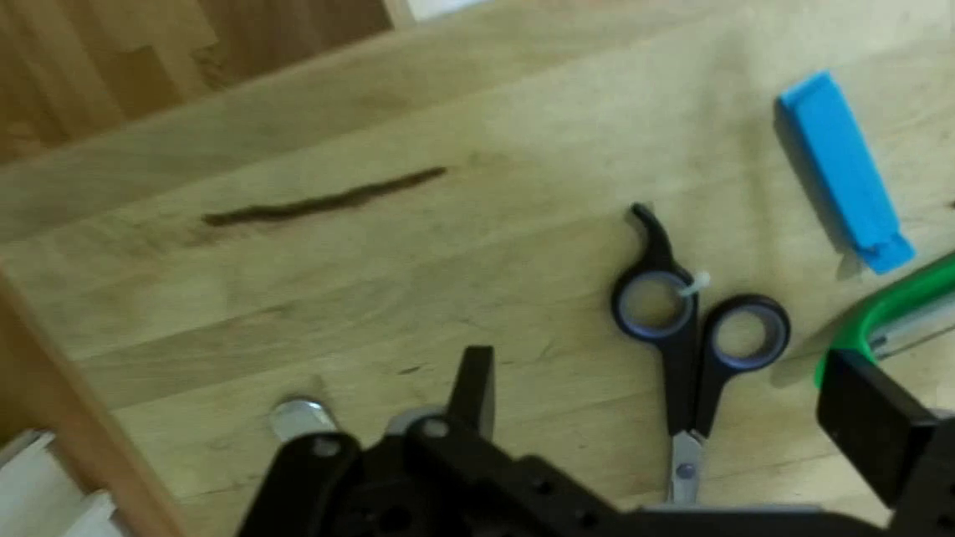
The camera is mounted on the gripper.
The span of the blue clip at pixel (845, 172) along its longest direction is 6.5 cm.
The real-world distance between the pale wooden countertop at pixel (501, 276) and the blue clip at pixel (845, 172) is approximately 11.0 cm.
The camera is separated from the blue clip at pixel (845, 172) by 18.1 cm.
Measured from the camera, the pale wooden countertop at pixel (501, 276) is 20.7 cm away.
